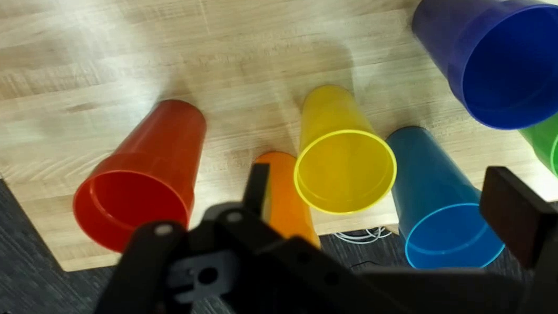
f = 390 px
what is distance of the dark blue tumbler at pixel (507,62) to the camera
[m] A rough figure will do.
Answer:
0.32 metres
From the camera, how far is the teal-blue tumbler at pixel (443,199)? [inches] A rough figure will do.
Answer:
13 inches
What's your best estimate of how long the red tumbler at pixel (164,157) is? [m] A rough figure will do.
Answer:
0.15 metres
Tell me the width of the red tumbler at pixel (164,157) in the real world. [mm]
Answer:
86 millimetres
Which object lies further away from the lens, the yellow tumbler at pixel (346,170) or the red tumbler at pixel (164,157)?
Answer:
the yellow tumbler
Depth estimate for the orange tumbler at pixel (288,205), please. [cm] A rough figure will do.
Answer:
37 centimetres
